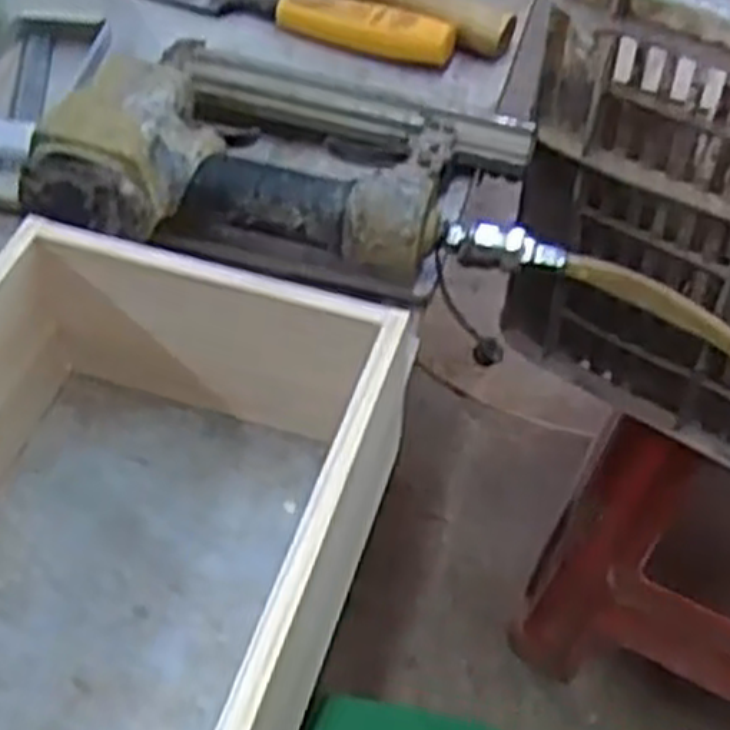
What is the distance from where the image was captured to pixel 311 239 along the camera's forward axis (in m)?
0.526

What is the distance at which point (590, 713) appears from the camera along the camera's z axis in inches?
44.38

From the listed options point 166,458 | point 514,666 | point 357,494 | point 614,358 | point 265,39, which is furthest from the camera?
point 514,666

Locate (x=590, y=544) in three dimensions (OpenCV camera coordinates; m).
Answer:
(0.201, 0.159, 0.986)

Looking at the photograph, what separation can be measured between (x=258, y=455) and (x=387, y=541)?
72.9 centimetres

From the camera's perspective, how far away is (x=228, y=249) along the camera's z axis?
56.4 centimetres

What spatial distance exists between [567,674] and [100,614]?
0.794 m

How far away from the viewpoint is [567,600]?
1.054 meters

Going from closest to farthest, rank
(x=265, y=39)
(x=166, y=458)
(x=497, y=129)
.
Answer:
(x=166, y=458) → (x=497, y=129) → (x=265, y=39)

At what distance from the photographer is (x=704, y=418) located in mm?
722

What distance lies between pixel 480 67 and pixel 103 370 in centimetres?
30.2

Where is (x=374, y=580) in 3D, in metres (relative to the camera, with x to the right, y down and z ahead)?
(0.010, 0.225, 1.168)

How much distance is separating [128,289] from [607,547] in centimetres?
64.6

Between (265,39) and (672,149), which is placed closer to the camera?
(672,149)

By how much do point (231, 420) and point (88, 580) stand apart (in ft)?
0.309

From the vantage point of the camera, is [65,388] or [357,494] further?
[65,388]

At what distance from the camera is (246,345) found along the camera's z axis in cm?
45.8

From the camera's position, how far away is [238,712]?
32.8cm

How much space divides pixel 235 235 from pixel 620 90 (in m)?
0.232

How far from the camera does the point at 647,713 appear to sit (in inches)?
43.57

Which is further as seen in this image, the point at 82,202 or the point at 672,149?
the point at 672,149

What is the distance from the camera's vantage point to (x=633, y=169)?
627 mm

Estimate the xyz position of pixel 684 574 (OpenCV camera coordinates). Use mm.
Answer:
(350, 228, 1212)
